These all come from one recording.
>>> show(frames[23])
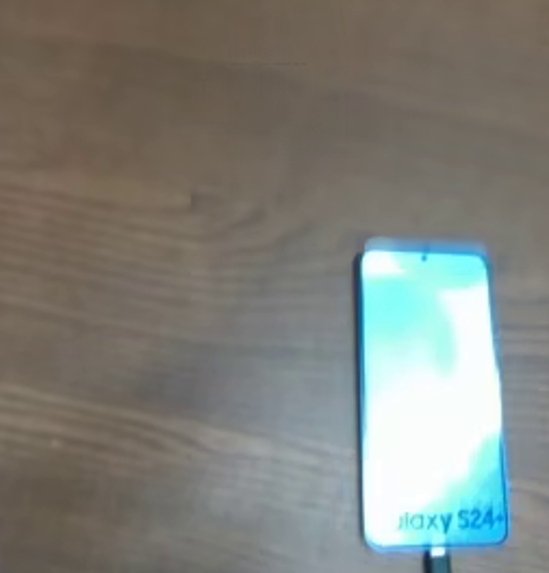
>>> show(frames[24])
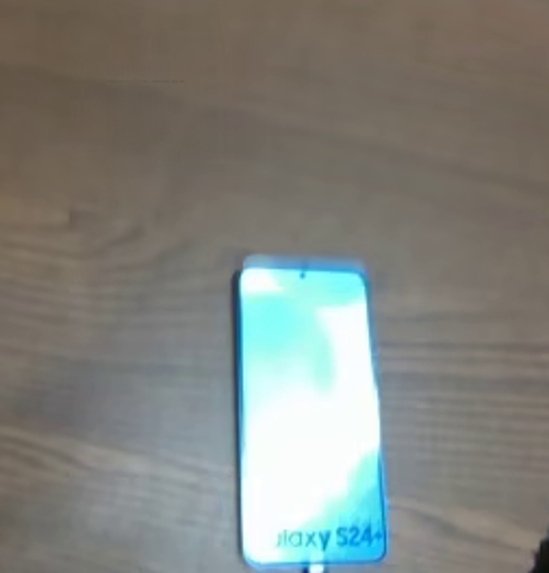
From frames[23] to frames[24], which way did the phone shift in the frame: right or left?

left

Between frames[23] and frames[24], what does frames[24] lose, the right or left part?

left

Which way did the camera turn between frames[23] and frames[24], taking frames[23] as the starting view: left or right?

right

